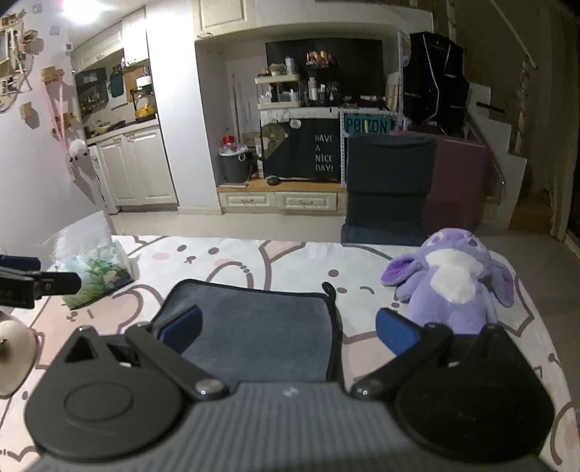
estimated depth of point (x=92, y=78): 193.2 cm
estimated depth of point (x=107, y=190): 241.2 cm
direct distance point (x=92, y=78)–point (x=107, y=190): 135.8 cm
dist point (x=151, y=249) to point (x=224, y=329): 33.7 cm
